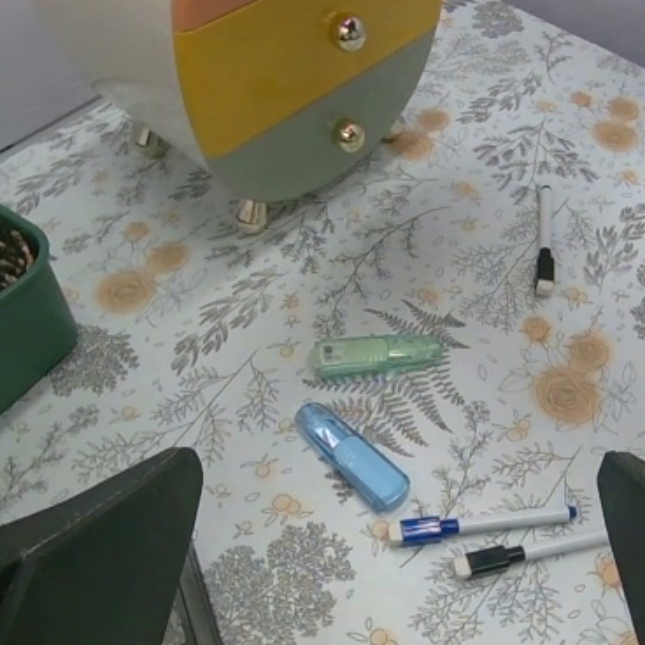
The scene depth at the drawer at (269, 60) is 40.1 cm.
The scene depth at the green highlighter is 44.8 cm.
The side of the gripper that the green highlighter is on is the left.
Measured sideways from the fingers, the position of the drawer at (269, 60) is 8.1 cm left.
